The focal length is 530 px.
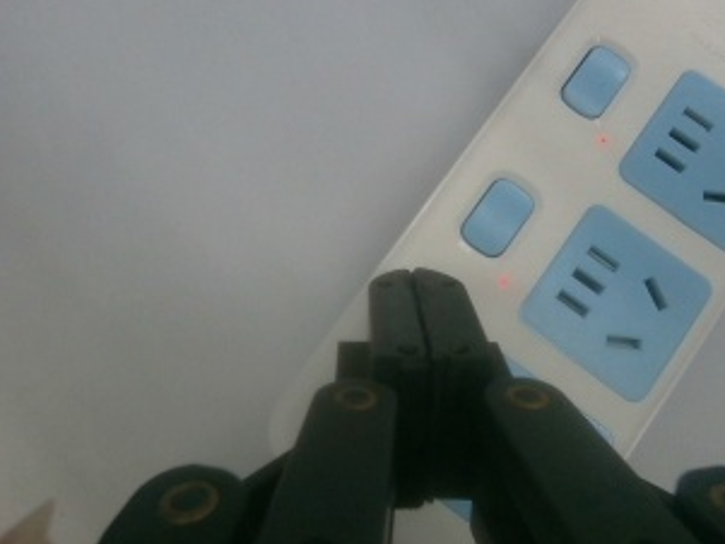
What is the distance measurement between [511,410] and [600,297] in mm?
64

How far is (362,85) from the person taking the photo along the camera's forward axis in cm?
15.7

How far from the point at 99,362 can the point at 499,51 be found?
148 mm

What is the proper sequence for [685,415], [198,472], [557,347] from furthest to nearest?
[685,415] > [557,347] > [198,472]

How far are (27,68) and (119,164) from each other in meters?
0.041

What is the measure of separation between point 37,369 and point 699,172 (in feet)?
0.591

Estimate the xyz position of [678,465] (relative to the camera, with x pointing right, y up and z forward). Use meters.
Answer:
(0.088, -0.054, 0.145)

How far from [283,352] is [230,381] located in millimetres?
17

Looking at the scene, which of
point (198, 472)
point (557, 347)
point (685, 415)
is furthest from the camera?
point (685, 415)

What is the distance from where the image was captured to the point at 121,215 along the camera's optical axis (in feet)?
0.496

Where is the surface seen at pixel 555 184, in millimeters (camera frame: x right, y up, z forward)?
(46, 21, 124)

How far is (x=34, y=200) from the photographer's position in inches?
5.95

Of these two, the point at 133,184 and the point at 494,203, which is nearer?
the point at 494,203

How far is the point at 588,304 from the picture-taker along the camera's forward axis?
120mm

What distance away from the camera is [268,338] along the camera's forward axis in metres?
0.148

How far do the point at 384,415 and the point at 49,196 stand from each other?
0.131 metres

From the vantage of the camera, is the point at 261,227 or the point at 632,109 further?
the point at 261,227

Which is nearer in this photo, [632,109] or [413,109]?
[632,109]

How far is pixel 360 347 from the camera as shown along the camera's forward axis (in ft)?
0.292

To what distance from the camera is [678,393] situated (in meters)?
0.147

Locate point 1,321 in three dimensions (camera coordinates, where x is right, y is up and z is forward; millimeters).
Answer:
(-102, -14, 147)

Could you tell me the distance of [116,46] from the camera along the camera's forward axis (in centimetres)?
15.7

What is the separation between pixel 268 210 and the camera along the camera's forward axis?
0.152 metres
